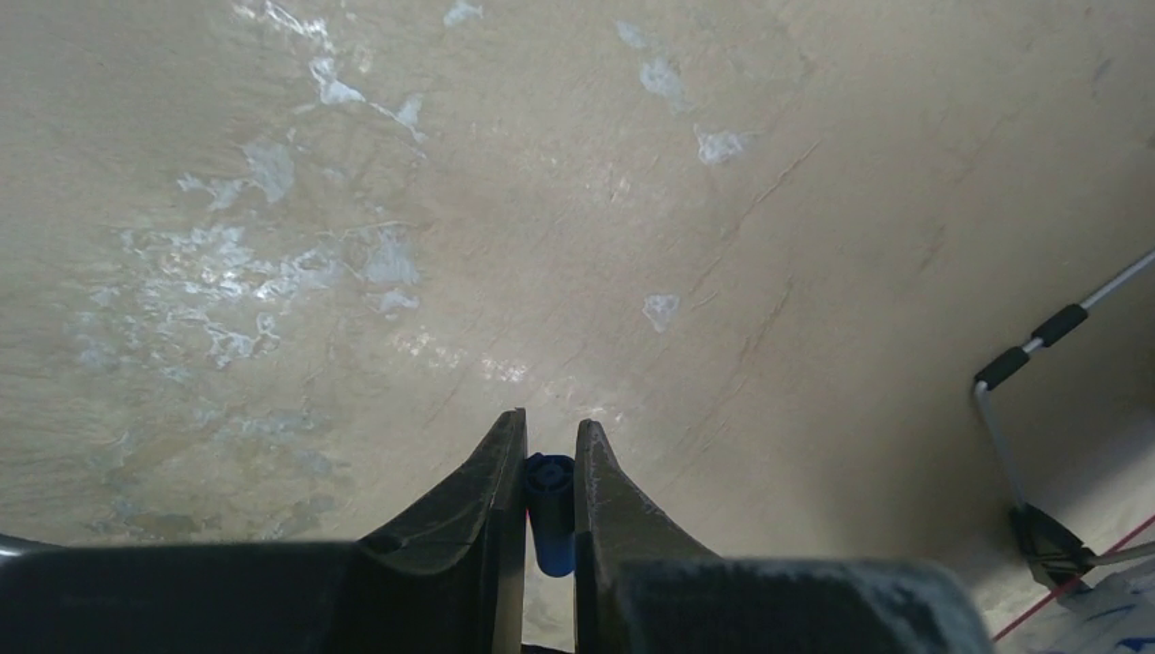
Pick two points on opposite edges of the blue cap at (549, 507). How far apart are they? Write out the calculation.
True size ≈ 2.6 cm
Edge pixels: (549, 455), (549, 575)
Apparent size = 575 - 455 = 120 px
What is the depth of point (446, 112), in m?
0.201
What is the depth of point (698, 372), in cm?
26.3
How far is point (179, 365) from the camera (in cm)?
20.6
